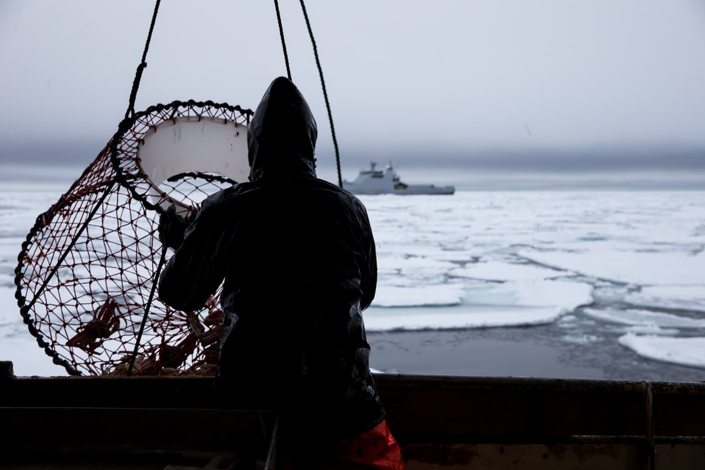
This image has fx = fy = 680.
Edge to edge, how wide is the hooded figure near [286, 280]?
56.1 cm
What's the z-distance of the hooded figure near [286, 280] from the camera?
176.2 cm
